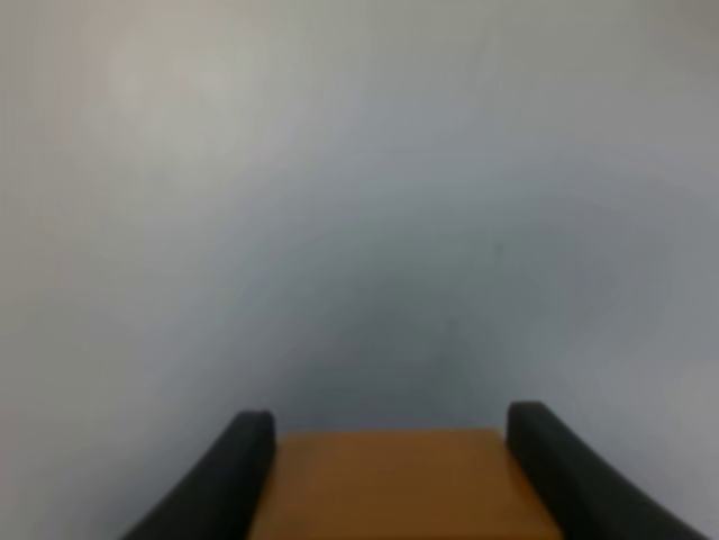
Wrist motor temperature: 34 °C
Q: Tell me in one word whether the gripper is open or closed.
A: Open
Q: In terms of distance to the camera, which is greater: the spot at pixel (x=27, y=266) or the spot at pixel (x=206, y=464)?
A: spot at pixel (x=27, y=266)
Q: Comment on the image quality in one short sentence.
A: The image is blurry and lacks fine detail.
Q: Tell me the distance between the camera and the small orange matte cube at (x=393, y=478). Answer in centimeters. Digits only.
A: 11.4
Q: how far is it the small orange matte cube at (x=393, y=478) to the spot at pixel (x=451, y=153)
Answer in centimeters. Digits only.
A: 10.2
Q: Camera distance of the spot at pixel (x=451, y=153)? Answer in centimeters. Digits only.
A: 18.9
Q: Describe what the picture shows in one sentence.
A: A brownish-orange block-like shape sits between two black gripper fingers at the bottom edge, in front of a plain grey surface.
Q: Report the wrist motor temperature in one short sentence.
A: The wrist motor temperature is 34 °C.
